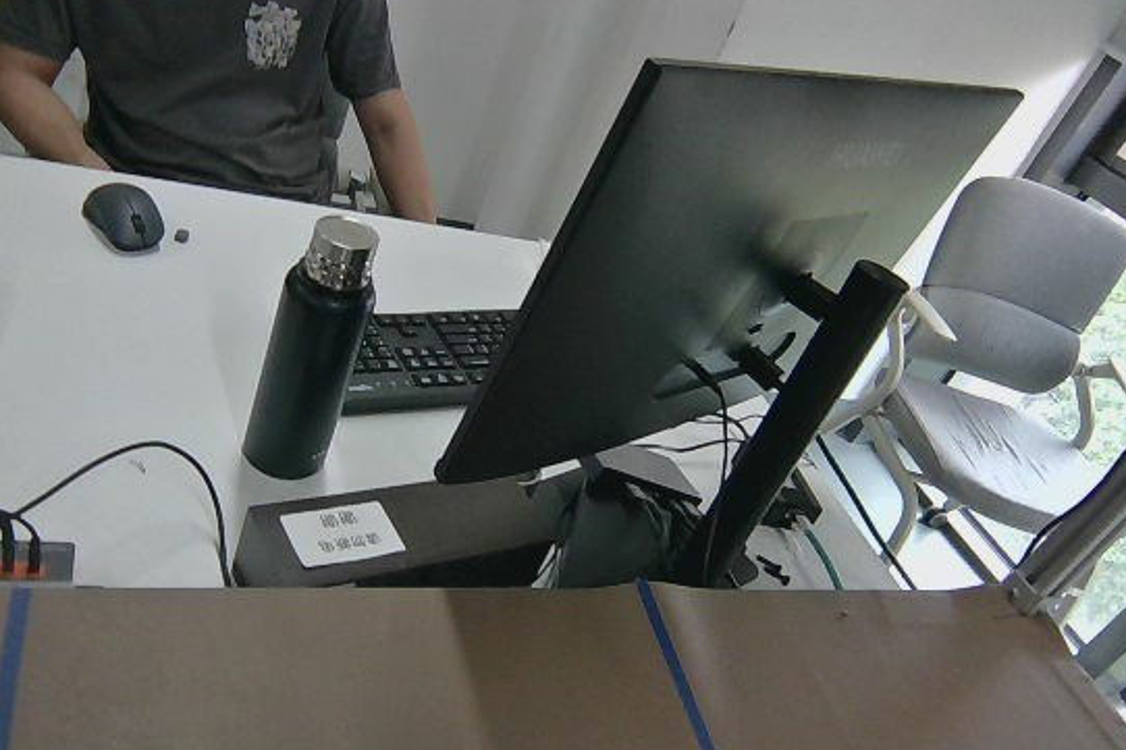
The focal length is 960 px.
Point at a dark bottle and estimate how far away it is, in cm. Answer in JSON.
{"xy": [327, 302], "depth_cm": 70.4}
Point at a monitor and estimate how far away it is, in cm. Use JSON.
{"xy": [738, 190], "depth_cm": 59.5}
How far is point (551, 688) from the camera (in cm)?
59.2
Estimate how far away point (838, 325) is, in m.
0.694
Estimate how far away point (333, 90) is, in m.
1.504
